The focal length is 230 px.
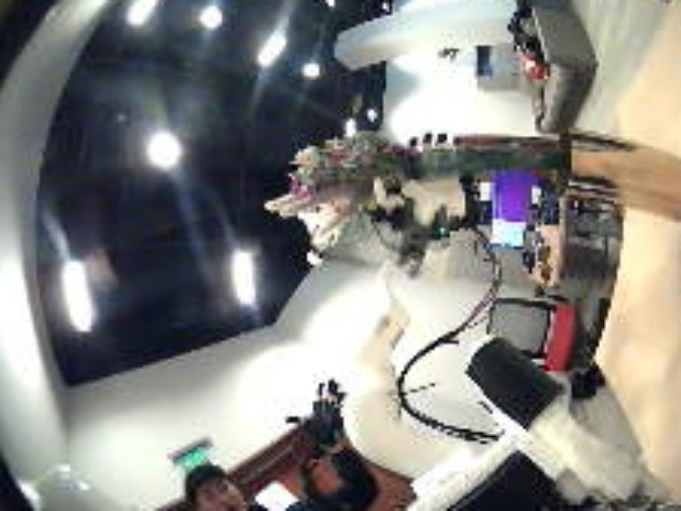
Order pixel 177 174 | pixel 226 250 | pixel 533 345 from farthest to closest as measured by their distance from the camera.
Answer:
pixel 226 250 > pixel 177 174 > pixel 533 345

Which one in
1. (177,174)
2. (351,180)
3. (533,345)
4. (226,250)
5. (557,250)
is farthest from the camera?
(226,250)

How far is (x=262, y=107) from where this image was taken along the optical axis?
277.6 centimetres

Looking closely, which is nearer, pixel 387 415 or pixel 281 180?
pixel 387 415

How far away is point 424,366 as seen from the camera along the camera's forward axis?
190.0 cm

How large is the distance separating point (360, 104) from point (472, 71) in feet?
7.445

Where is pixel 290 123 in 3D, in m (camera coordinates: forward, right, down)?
(3.165, -0.790, -1.945)

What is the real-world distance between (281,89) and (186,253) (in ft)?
8.255

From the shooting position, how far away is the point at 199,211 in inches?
97.37

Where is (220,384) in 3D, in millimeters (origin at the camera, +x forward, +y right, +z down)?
(1997, -1244, 1252)

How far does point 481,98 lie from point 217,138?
4.195 meters

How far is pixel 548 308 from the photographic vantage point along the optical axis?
1283 mm

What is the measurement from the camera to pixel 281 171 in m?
3.242

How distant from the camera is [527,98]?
263.2 centimetres

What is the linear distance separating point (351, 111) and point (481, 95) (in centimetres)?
243.0

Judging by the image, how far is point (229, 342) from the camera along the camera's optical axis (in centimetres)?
284.5

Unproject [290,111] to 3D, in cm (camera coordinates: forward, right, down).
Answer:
(310.1, -79.7, -211.8)

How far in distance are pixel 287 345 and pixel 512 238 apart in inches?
109.57

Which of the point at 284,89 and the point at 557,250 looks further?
the point at 284,89

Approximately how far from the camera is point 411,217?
1.168 feet

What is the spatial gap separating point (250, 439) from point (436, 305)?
6.997 ft

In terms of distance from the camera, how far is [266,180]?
3089 millimetres

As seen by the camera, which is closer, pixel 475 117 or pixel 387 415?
pixel 387 415
